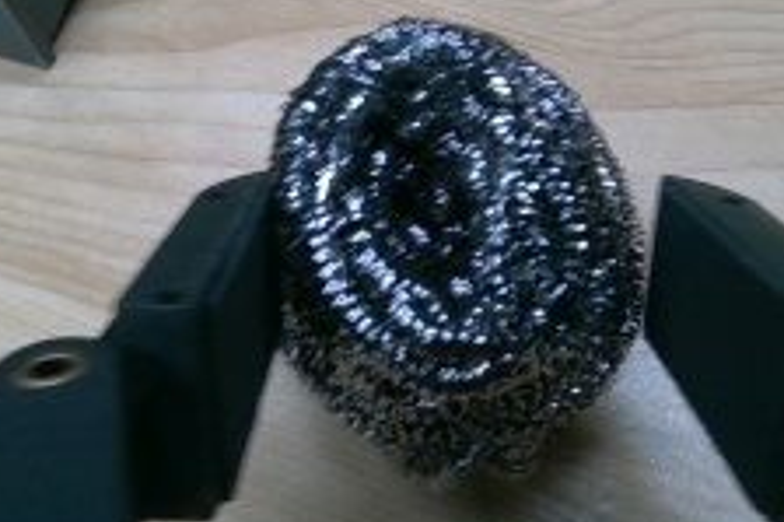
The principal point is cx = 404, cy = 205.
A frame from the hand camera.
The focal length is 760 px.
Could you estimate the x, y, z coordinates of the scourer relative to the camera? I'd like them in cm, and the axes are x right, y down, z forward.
(0.6, 0.3, 8.8)
